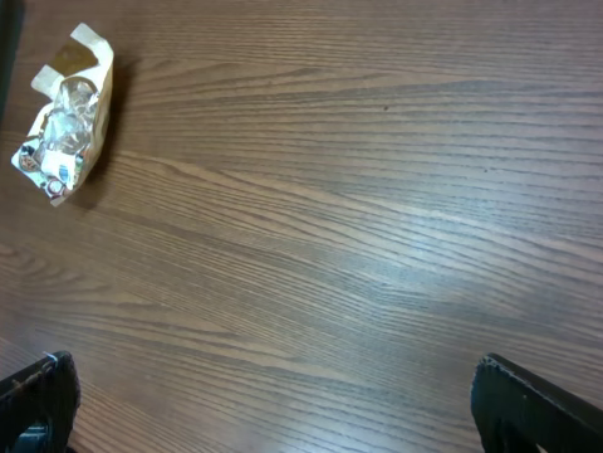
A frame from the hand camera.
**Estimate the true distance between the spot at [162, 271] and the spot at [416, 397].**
29 cm

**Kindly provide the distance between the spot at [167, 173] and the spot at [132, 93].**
12 cm

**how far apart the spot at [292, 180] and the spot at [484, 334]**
22 cm

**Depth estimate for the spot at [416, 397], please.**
36 cm

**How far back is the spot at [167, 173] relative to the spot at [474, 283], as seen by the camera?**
12 cm

